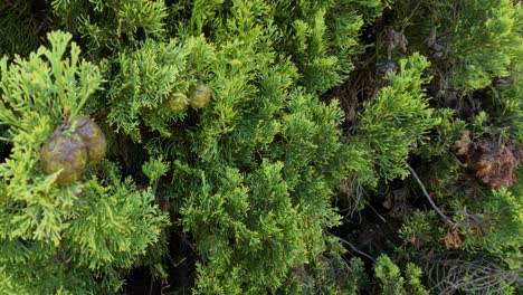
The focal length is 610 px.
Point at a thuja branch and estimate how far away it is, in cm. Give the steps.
Location: (351, 246)
Opposite edges: (323, 229), (374, 260)
Size in pixels = sqrt((374 - 323)^2 + (260 - 229)^2) = 60 px
Actual size: about 9.2 cm
Distance = focal length * actual size / size in pixels = 610 * 9.2 / 60 = 93.5 cm
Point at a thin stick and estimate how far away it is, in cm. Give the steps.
Location: (429, 198)
Opposite edges: (405, 163), (450, 225)
Size in pixels = sqrt((450 - 405)^2 + (225 - 163)^2) = 77 px
Actual size: about 10.7 cm
Distance = focal length * actual size / size in pixels = 610 * 10.7 / 77 = 84.8 cm
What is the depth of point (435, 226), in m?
0.889
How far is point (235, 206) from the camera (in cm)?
64.6
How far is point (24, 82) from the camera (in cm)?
51.1
